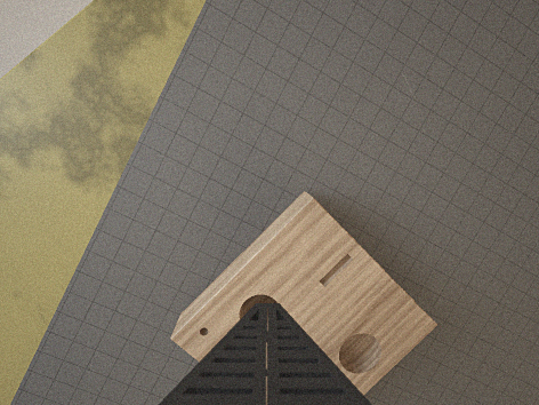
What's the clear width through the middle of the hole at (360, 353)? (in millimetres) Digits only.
25
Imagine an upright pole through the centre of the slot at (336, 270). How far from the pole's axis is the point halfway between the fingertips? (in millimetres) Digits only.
39
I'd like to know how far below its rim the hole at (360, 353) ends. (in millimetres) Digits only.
10
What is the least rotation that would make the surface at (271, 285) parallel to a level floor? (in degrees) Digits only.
0
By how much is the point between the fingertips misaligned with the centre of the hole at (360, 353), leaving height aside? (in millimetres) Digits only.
70
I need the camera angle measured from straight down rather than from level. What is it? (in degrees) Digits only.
11
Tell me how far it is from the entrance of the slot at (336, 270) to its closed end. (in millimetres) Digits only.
3
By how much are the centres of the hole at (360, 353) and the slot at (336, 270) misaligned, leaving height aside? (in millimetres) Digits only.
52
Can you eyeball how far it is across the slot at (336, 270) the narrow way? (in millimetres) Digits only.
5
